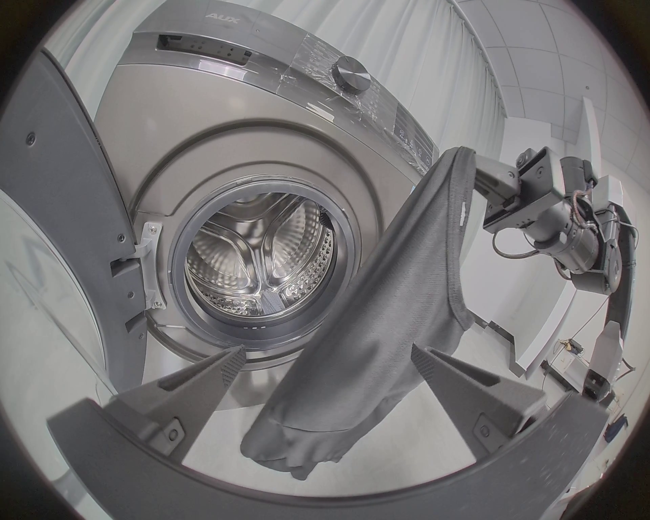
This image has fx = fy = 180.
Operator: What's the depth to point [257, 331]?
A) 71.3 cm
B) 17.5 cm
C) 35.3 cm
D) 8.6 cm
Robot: C
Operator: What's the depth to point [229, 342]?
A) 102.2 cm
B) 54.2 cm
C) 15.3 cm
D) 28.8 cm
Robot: D
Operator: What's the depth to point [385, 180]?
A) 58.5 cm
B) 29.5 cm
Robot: B
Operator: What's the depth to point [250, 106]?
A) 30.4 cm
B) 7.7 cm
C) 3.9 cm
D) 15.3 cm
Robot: D
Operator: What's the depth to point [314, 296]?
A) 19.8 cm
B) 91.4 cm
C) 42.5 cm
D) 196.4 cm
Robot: C
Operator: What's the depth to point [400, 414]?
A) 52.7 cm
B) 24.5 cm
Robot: A
